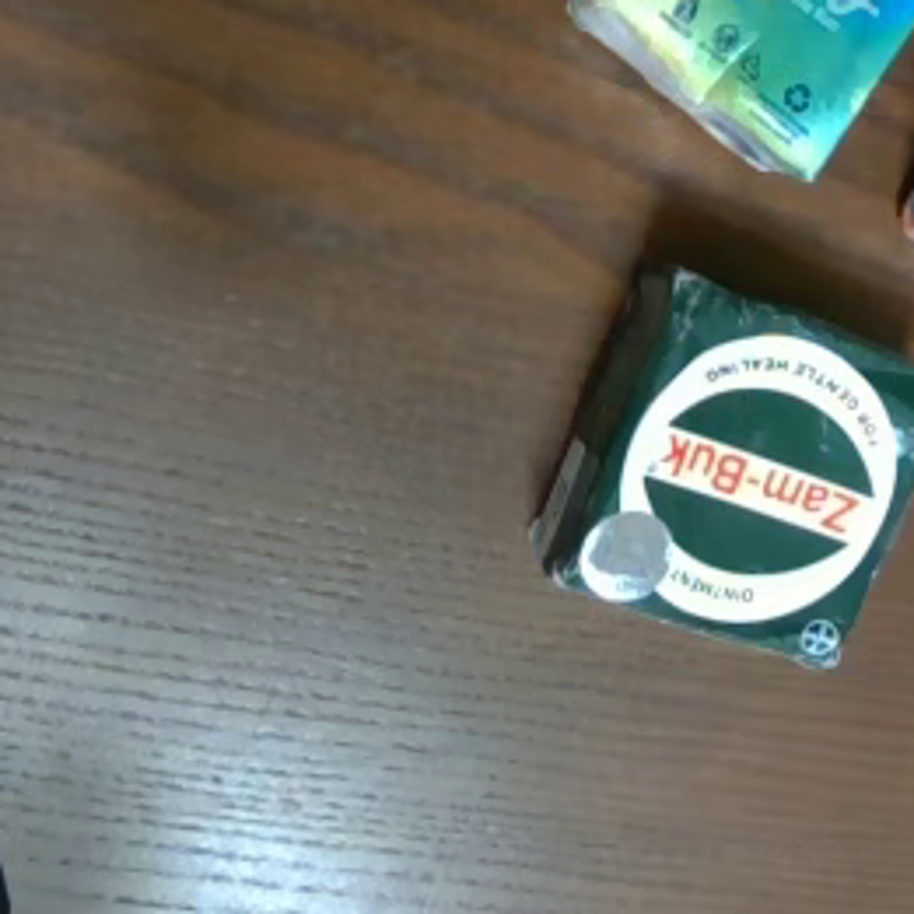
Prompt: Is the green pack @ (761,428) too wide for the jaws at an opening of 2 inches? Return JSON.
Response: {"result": true}

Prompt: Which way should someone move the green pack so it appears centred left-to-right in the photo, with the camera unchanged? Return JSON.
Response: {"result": "left"}

